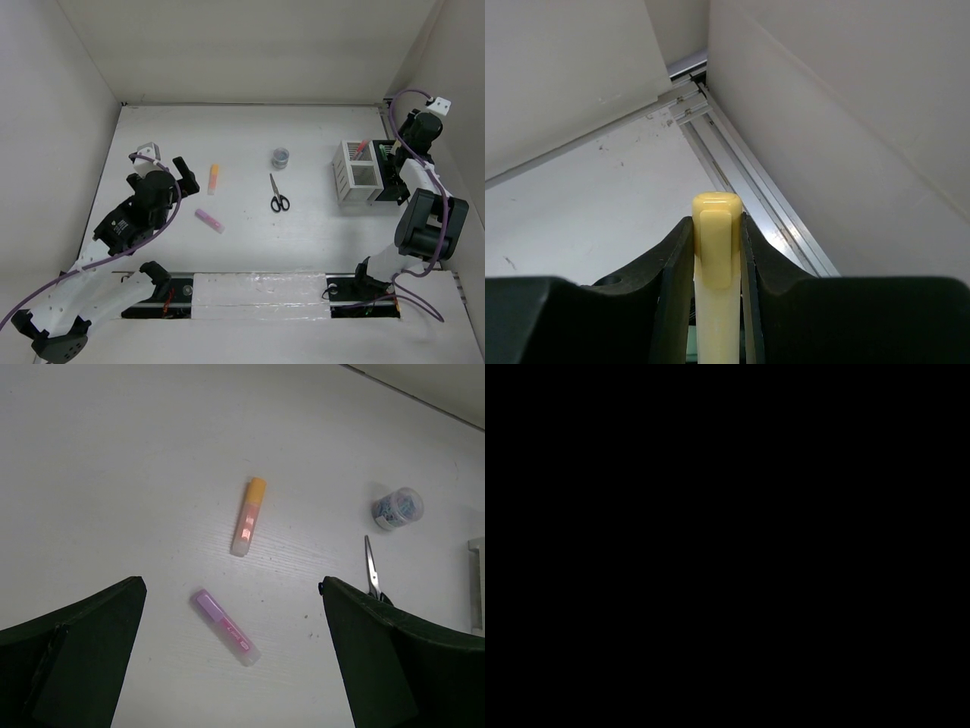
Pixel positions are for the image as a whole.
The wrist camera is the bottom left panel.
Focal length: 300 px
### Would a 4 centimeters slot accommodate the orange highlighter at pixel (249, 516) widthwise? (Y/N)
Y

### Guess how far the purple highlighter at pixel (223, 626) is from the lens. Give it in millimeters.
approx. 379 millimeters

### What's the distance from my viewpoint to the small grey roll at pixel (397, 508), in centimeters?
approx. 46.3 centimeters

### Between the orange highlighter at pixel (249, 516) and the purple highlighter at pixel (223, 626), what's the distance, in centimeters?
approx. 15.5 centimeters

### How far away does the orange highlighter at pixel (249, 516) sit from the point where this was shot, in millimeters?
approx. 422 millimeters

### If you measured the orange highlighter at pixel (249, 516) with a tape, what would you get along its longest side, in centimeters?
approx. 12.0 centimeters

